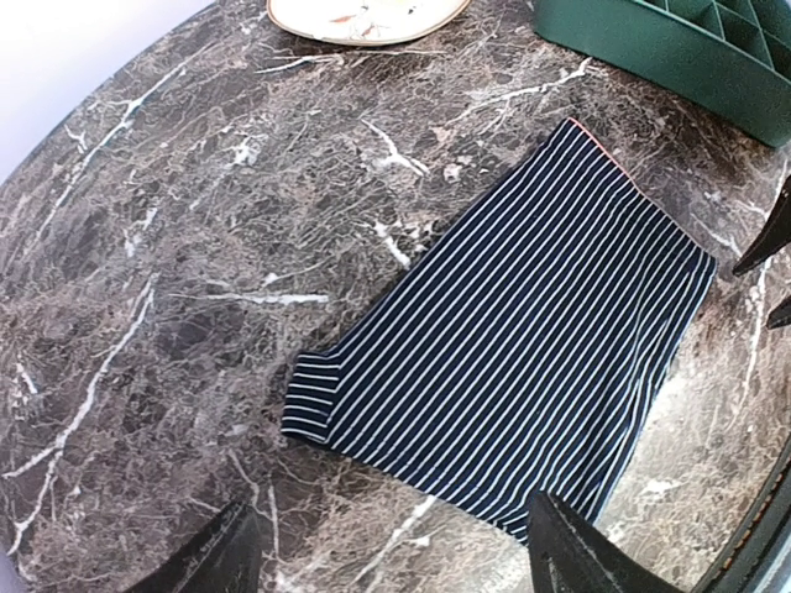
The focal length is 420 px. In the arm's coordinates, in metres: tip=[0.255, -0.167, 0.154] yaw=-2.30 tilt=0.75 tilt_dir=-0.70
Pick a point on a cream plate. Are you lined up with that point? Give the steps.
Cream plate: at (334, 21)
Spot straight below the gripper: (402, 475)
Gap right in the image ≈ -0.050 m
Gap up in the image ≈ 0.375 m
Image right, in the arm's axes = (cos(yaw), sin(yaw)) = (cos(-2.30), sin(-2.30)) = (-0.666, -0.746)
Image up, in the arm's axes = (-sin(yaw), cos(yaw)) = (0.746, -0.666)
Move = gap right × image right + gap up × image up = -0.050 × (-0.666, -0.746) + 0.375 × (0.746, -0.666) = (0.313, -0.212) m
Target = tip + move = (0.255, -0.167) + (0.313, -0.212) = (0.568, -0.379) m
Length of the move = √(0.313² + (-0.212)²) = 0.378 m
Lined up (within 0.02 m)? 0.378 ≥ 0.02, so no
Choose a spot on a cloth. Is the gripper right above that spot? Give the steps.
Cloth: at (498, 382)
Spot straight below the gripper: (402, 475)
Gap right in the image ≈ 0.057 m
Gap up in the image ≈ 0.051 m
Image right, in the arm's axes = (cos(yaw), sin(yaw)) = (cos(-2.30), sin(-2.30)) = (-0.666, -0.746)
Image up, in the arm's axes = (-sin(yaw), cos(yaw)) = (0.746, -0.666)
Move = gap right × image right + gap up × image up = 0.057 × (-0.666, -0.746) + 0.051 × (0.746, -0.666) = (0.000, -0.076) m
Target = tip + move = (0.255, -0.167) + (0.000, -0.076) = (0.255, -0.243) m
Length of the move = √(0.000² + (-0.076)²) = 0.076 m
Lined up (within 0.02 m)? 0.076 ≥ 0.02, so no
